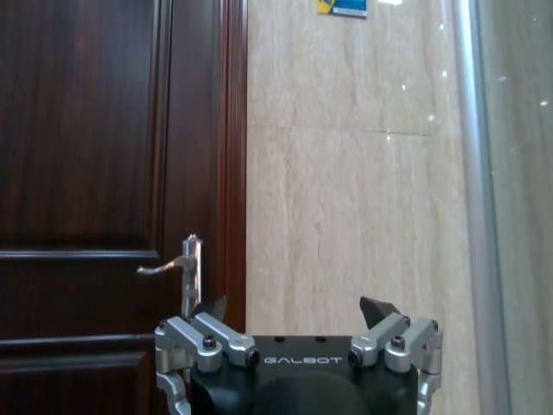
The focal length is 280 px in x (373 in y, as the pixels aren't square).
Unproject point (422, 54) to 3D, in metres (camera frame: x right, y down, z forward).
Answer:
(0.312, -0.257, 0.612)

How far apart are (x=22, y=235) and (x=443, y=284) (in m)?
0.876

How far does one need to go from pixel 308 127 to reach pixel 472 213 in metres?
0.368

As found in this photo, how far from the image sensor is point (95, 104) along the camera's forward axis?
625 mm

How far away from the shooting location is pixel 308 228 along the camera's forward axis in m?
0.547

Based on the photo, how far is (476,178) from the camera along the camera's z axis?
0.585m

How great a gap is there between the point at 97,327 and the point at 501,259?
0.825 metres

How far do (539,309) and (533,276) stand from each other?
4.4 cm

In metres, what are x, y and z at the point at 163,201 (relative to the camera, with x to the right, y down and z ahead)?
(-0.258, -0.017, 0.622)

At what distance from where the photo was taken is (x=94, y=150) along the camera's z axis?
2.016 feet

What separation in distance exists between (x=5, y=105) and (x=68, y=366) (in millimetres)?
441

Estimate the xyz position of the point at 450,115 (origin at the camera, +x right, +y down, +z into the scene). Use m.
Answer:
(0.369, -0.155, 0.602)

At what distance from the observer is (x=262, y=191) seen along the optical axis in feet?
1.793

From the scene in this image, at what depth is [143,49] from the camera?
652 mm

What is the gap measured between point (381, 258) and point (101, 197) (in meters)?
0.600

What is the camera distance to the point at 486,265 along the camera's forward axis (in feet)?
1.838

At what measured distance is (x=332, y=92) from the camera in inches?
22.86

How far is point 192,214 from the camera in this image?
0.626m
